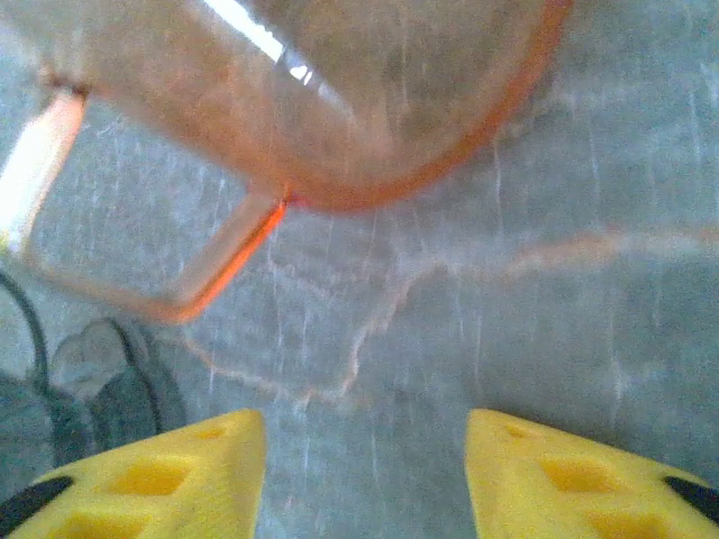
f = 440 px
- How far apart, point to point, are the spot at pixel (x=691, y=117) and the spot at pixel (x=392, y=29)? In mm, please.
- 74 mm
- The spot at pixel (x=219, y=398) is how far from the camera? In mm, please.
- 147 mm
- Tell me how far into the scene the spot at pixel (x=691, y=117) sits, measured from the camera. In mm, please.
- 78 mm
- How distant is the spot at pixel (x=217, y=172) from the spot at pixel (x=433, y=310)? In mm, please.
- 97 mm
